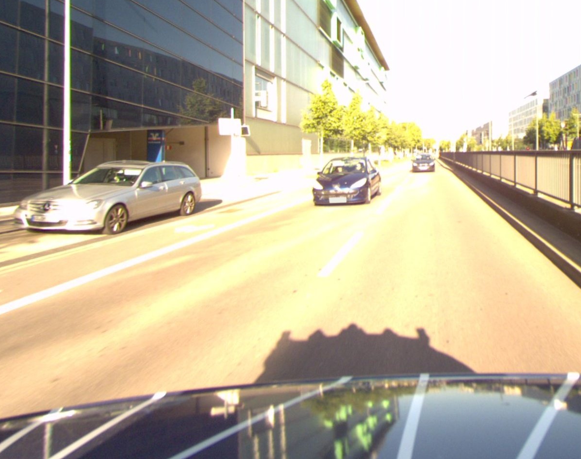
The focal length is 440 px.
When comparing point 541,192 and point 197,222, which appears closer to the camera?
point 541,192

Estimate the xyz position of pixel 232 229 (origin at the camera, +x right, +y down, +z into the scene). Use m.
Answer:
(-1.16, -0.05, 11.29)

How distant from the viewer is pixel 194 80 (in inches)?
907

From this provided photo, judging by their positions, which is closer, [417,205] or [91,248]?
[91,248]

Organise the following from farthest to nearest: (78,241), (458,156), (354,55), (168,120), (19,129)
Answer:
1. (354,55)
2. (458,156)
3. (168,120)
4. (19,129)
5. (78,241)

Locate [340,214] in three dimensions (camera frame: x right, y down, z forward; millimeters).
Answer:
(1504, -414, 12690)

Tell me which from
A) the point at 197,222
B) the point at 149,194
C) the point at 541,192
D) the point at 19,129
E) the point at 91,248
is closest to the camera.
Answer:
the point at 541,192

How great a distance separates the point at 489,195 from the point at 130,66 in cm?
1456

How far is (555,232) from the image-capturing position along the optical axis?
678 cm

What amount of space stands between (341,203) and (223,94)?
15.5 m

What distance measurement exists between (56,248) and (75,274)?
2362 millimetres

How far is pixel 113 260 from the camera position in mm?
8901

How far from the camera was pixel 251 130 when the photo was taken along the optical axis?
28.6 m

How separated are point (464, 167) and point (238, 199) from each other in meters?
15.6

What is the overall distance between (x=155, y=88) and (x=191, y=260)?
46.4ft

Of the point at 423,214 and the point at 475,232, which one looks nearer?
the point at 475,232

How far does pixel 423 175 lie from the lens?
27899mm

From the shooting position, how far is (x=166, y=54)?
21070 mm

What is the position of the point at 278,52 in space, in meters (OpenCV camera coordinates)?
(-0.76, -13.34, 33.71)

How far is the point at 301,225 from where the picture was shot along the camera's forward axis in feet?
36.5

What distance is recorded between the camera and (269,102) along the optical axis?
3291 centimetres

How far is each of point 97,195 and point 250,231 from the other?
314 cm

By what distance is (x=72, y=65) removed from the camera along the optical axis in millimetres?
16474
